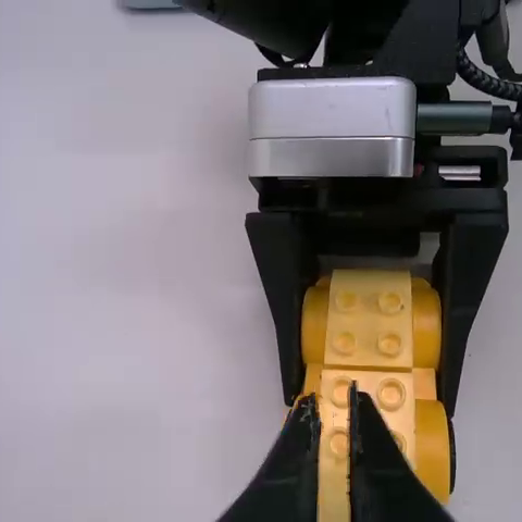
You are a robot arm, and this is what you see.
end effector lateral offset to the light yellow block located at (370, 310): 16 millimeters to the right
the light yellow block located at (370, 310) forward offset from the fingertips along the gripper's pointing direction: 65 millimeters
